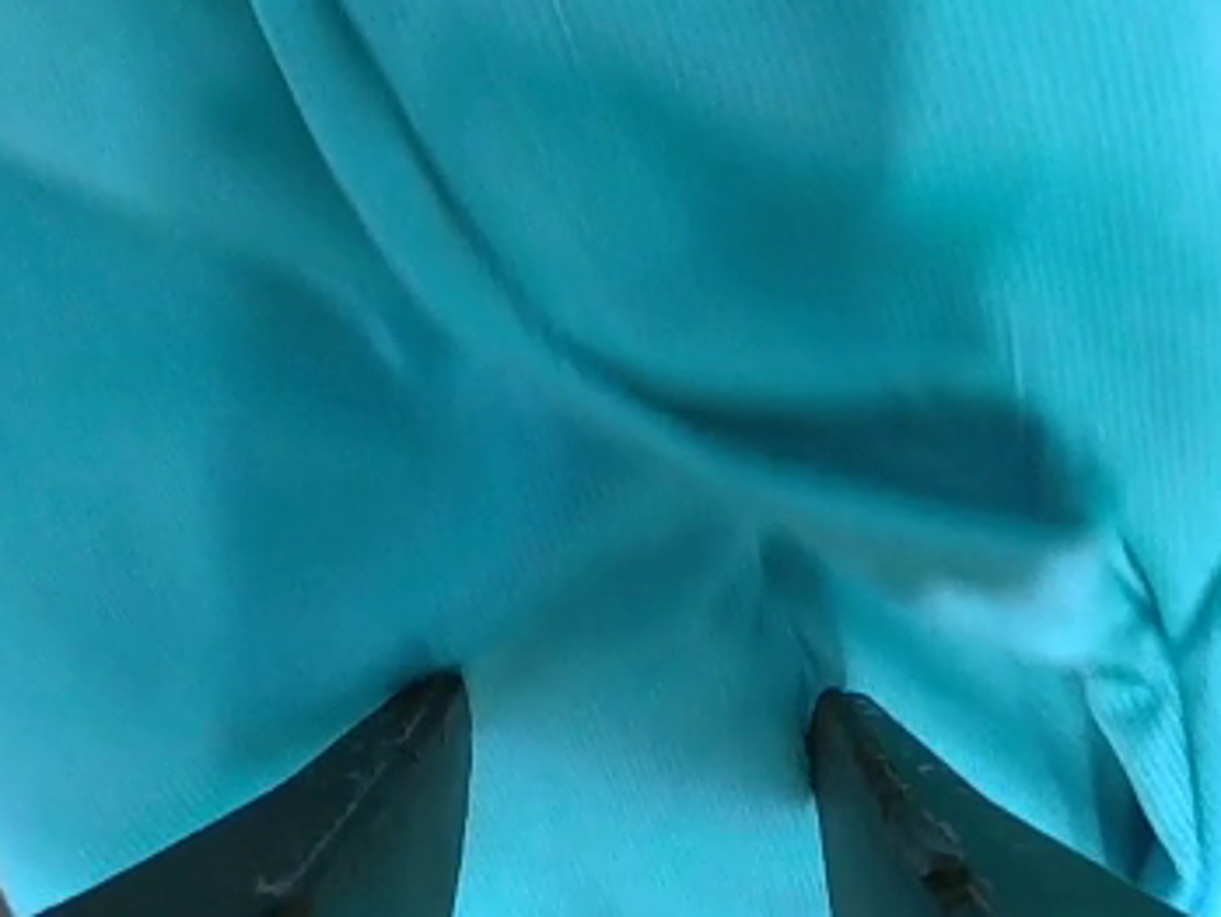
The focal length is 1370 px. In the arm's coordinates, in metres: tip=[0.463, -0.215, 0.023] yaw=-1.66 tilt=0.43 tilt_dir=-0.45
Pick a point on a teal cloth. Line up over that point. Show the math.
Teal cloth: at (1051, 218)
Going straight down, the gripper lands at: (638, 714)
Offset right in the picture: about 0.036 m
Offset up in the picture: about 0.056 m
Picture right, in the arm's axes = (cos(yaw), sin(yaw)) = (cos(-1.66), sin(-1.66)) = (-0.089, -0.996)
Picture up, in the arm's axes = (-sin(yaw), cos(yaw)) = (0.996, -0.089)
Move = offset right * picture right + offset up * picture up = 0.036 * (-0.089, -0.996) + 0.056 * (0.996, -0.089) = (0.053, -0.041) m
New position = tip + move = (0.463, -0.215) + (0.053, -0.041) = (0.516, -0.256) m
Distance to move = sqrt(0.053^2 + (-0.041)^2) = 0.067 m
Lined up to begin with (within 0.02 m)? 0.067 >= 0.02, so no
